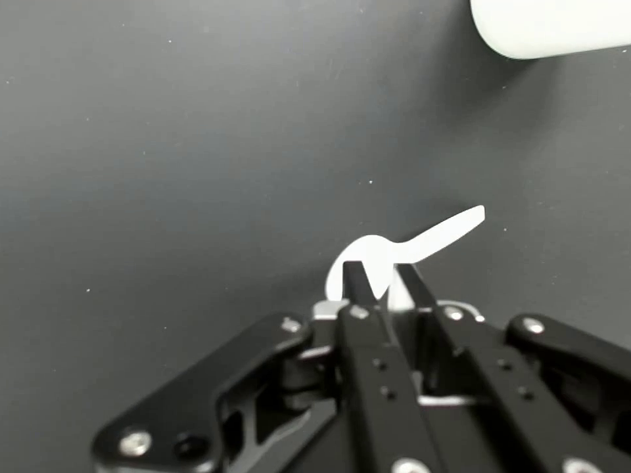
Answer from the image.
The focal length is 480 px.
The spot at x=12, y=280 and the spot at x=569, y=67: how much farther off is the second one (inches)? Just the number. 2.5
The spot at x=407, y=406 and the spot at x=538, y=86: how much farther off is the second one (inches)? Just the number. 8.1
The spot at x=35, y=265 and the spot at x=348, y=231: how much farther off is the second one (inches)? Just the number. 1.7
